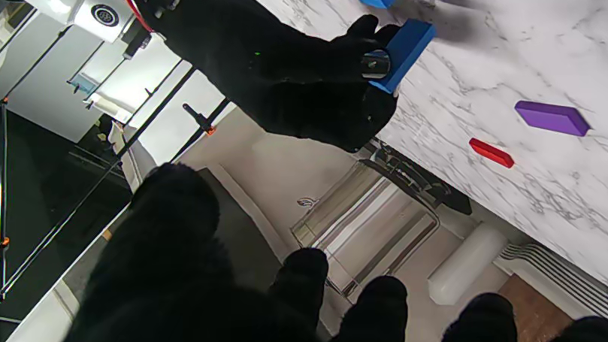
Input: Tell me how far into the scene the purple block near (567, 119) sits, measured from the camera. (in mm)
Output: The photo places the purple block near (567, 119) at a depth of 237 mm.
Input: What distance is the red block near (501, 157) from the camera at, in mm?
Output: The photo places the red block near (501, 157) at a depth of 390 mm.
